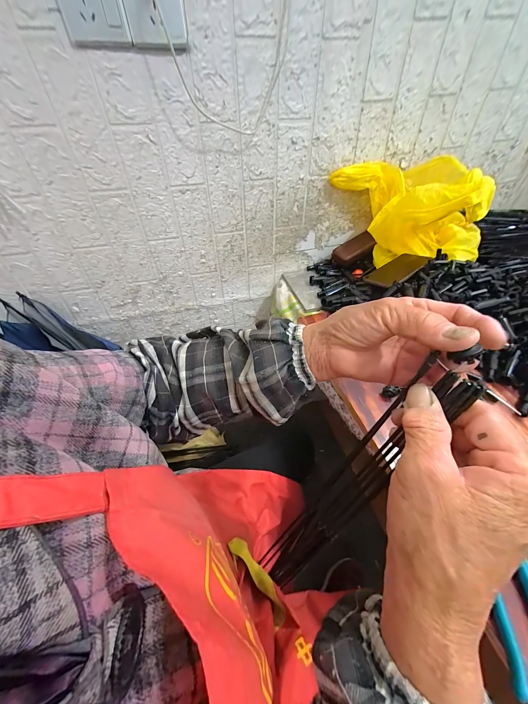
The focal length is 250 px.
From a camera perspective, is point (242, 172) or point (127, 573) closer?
point (127, 573)

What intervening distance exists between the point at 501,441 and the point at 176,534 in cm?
21.5

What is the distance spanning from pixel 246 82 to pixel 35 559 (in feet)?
2.197

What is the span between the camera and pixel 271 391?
0.235 metres

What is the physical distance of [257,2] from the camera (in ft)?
1.225

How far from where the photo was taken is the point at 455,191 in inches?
17.71

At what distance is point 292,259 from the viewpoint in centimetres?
71.9

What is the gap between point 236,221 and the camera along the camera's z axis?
0.610 metres

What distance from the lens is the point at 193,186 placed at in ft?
1.774

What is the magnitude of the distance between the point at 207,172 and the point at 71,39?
25.5 cm

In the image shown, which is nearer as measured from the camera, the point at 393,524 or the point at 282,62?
the point at 393,524

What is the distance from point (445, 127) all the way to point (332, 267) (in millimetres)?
388

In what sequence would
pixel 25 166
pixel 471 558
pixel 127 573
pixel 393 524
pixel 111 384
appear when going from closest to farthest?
pixel 471 558
pixel 393 524
pixel 127 573
pixel 111 384
pixel 25 166

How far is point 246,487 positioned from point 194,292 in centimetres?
51.3

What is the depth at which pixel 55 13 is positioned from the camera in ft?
1.217

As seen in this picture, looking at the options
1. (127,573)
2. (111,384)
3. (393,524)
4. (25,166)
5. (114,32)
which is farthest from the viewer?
(25,166)

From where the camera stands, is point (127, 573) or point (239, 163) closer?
point (127, 573)

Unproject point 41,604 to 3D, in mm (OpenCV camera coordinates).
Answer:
(-97, 111, 109)

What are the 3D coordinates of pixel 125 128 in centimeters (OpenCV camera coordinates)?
(-25.9, -41.6, 46.6)

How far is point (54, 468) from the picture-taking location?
0.146 metres

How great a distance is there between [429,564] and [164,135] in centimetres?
68.7

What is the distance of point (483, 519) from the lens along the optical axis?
11.3 cm

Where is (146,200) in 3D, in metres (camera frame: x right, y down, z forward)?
(-0.254, -0.328, 0.539)
